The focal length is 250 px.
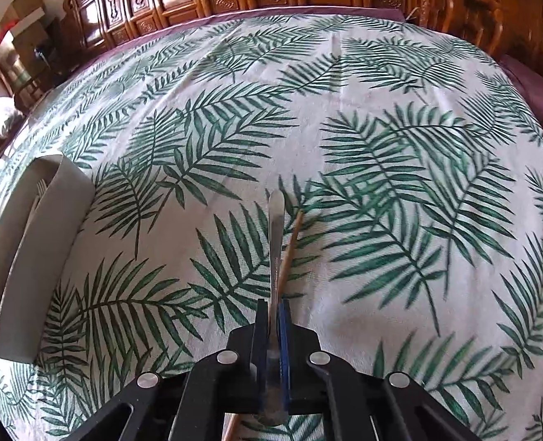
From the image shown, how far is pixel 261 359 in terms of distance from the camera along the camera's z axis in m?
0.08

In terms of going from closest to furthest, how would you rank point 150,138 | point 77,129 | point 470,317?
1. point 470,317
2. point 150,138
3. point 77,129

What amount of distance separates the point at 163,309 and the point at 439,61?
1.423ft

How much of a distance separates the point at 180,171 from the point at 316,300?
14.7 cm

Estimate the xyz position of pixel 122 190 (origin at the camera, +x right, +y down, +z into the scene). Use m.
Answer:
(-0.136, -0.030, 0.204)

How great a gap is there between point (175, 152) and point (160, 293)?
0.417 feet

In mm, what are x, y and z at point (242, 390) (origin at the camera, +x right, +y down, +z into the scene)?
(-9, 52, 65)

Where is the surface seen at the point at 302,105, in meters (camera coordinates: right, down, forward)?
(0.028, -0.107, 0.217)

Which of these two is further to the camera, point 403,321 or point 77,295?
point 77,295

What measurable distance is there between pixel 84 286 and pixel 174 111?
7.86 inches

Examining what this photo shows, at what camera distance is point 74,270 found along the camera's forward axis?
0.566ft

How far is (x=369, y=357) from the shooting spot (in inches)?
4.47

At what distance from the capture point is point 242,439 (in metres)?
0.10

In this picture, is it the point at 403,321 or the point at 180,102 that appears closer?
the point at 403,321

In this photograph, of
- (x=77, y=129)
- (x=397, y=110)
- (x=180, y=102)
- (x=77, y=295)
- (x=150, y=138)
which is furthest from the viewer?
(x=77, y=129)

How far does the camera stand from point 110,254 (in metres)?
0.17

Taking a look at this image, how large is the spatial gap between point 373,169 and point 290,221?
0.07 meters

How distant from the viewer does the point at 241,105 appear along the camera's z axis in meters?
0.23

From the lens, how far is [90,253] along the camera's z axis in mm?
178

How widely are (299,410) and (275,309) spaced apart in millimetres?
54

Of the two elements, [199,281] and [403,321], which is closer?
[403,321]

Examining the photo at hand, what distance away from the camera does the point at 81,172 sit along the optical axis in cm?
19.3

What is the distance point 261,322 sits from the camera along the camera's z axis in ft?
0.32
